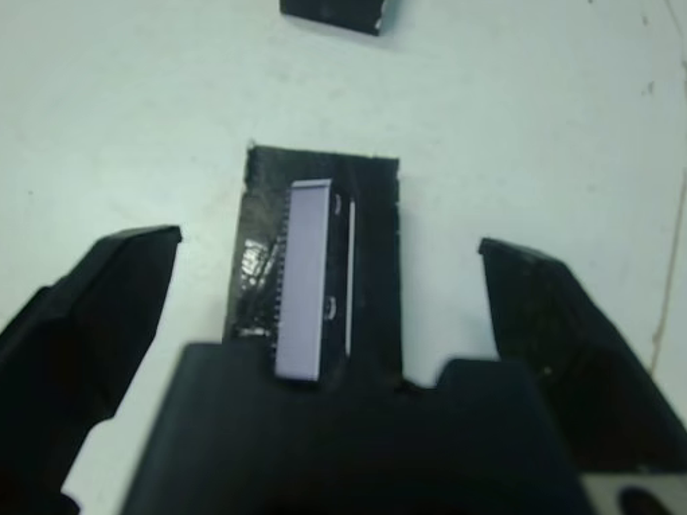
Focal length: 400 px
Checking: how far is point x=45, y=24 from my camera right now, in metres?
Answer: Somewhere near 0.182 metres.
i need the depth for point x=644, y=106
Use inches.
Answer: Approximately 8.1 inches.
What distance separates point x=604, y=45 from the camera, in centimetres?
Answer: Maybe 21.7 centimetres.
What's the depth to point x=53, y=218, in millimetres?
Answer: 153 millimetres.
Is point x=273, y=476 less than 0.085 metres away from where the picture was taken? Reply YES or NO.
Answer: YES.
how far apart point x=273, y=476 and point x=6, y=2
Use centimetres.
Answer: ~25.4 centimetres
